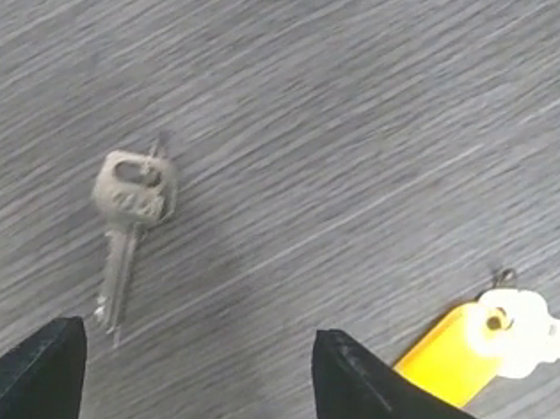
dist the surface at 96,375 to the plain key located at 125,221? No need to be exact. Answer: 47 millimeters
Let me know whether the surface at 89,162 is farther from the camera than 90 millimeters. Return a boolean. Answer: True
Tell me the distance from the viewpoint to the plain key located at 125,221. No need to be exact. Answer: 206 millimeters
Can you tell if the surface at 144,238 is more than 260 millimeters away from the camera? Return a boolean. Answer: False
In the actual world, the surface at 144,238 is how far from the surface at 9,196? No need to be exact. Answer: 44 millimeters
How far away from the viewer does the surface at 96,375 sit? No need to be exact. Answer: 202 millimeters
